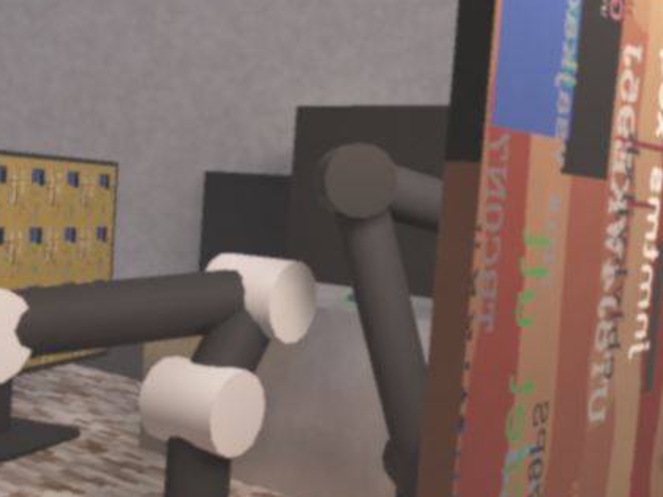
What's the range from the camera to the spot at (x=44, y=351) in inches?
approx. 40.1 inches
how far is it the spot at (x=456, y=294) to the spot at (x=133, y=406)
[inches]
approx. 57.5 inches
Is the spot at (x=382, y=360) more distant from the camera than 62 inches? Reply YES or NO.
NO
